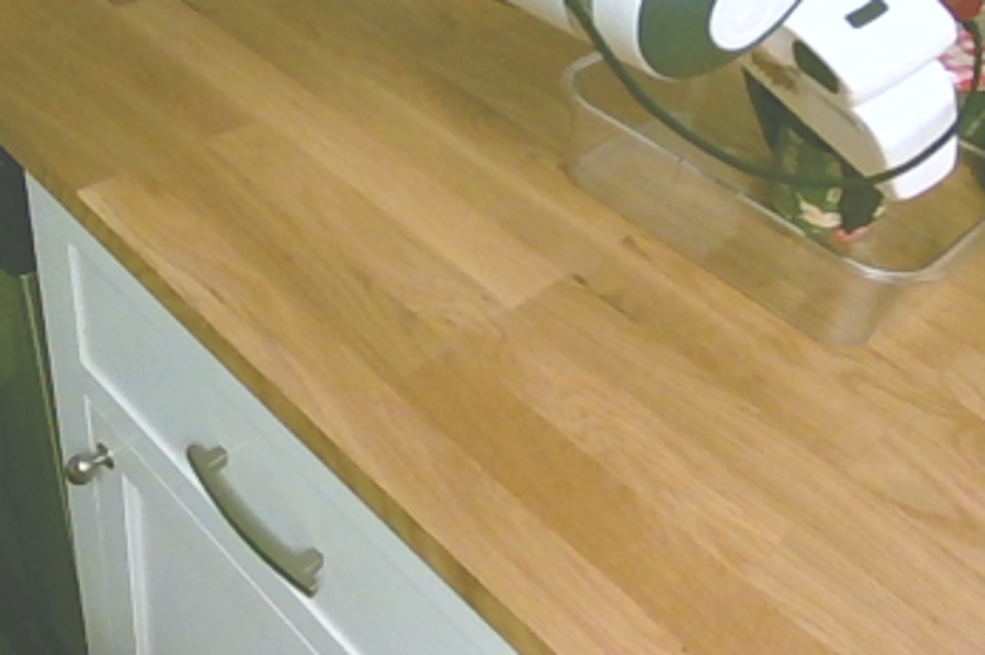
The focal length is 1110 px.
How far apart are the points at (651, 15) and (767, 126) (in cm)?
28.6
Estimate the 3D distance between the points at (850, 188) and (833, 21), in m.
0.147
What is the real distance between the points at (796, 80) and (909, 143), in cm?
8.4
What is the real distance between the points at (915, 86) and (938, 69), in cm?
1.4
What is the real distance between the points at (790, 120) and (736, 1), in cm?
26.5
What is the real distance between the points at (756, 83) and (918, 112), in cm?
15.9
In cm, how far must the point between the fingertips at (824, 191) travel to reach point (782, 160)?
3.4
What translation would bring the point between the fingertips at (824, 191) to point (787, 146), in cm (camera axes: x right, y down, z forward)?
-2.1, -3.0, 0.8
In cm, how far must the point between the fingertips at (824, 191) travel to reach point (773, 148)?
4.2
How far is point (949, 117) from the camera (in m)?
0.556
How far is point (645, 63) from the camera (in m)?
0.496
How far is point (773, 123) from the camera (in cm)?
71.6
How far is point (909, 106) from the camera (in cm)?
54.8
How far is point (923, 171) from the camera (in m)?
0.571
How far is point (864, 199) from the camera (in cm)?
66.7
